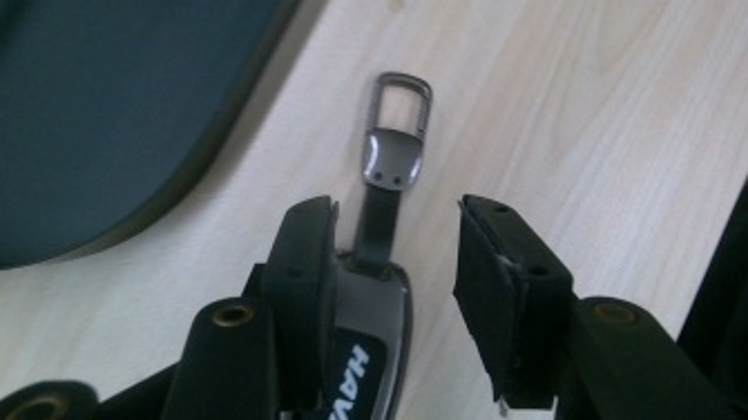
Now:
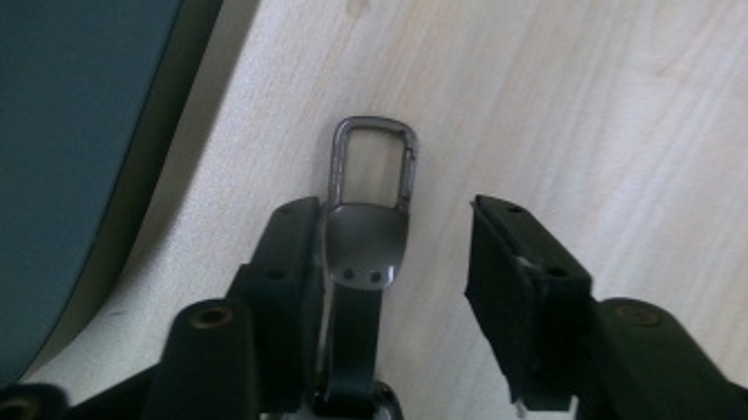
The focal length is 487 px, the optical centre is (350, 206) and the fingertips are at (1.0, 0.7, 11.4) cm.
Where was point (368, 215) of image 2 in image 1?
[395, 139]
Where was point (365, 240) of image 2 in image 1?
[391, 155]
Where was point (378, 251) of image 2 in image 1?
[401, 162]
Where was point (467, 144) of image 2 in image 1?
[467, 102]
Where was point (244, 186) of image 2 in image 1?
[307, 115]
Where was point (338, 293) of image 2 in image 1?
[368, 192]
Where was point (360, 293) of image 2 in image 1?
[385, 192]
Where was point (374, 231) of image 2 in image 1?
[398, 150]
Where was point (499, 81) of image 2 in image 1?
[490, 63]
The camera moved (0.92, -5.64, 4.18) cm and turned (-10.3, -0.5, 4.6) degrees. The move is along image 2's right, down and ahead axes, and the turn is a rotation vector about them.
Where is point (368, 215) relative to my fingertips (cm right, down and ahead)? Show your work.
Same point in image 1: (395, 139)
Lens distortion: small
Corrected for the turn = (395, 139) rotated by (10.3, 0.5, -4.6) degrees = (392, 43)
Parallax in y = 43 - 215 = -172 px
Pixels from centre = 43 - 206 = -163 px
Depth = (focal length * move down - pixels from centre * move ahead) / parallax = (487 * (-5.64) - (-163) * 4.18) / (-172) = (-2746.68 - (-681.34)) / (-172) = -2065.34 / (-172) = 12.0 cm
Right of the camera = (x - centre x) * depth / focal length = (368 - 350) * 12.0 / 487 = 0.4 cm
Down from the camera = (y - centre y) * depth / focal length = (215 - 206) * 12.0 / 487 = 0.2 cm
Offset = (right, down, depth) - fingertips = (0.4, 0.2, 12.0) - (1.0, 0.7, 11.4) = (-0.6, -0.5, 0.6) cm
Would closing now pinch that exact spot? maybe
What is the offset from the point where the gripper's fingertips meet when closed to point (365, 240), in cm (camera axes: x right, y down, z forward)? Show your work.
Same point in image 1: (391, 155)
Lens distortion: small
Corrected for the turn = (391, 155) rotated by (10.3, 0.5, -4.6) degrees = (389, 60)
Parallax in y = 60 - 240 = -180 px
Pixels from centre = 60 - 206 = -146 px
Depth = (focal length * move down - pixels from centre * move ahead) / parallax = (487 * (-5.64) - (-146) * 4.18) / (-180) = (-2746.68 - (-610.28)) / (-180) = -2136.4 / (-180) = 11.9 cm
Right of the camera = (x - centre x) * depth / focal length = (365 - 350) * 11.9 / 487 = 0.4 cm
Down from the camera = (y - centre y) * depth / focal length = (240 - 206) * 11.9 / 487 = 0.8 cm
Offset = (right, down, depth) - fingertips = (0.4, 0.8, 11.9) - (1.0, 0.7, 11.4) = (-0.6, 0.1, 0.5) cm
Would closing now pinch that exact spot? yes
